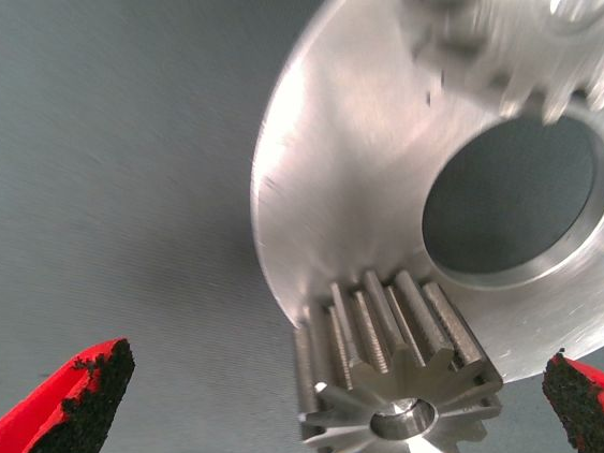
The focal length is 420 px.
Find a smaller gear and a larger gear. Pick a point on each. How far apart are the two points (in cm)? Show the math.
Smaller gear: pixel (542, 50), depth ≈ 6.5 cm
Larger gear: pixel (398, 383), depth ≈ 9.5 cm
Offset in the image plane ≈ 6.2 cm
Depth offset = 9.5 - 6.5 = 3.0 cm
Straight-line distance = √(offset in the image plane² + depth offset²) = √(6.2² + 3.0²) = 6.9 cm
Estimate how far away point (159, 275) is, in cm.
12.0
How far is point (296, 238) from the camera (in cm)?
11.0
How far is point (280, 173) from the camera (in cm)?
10.0
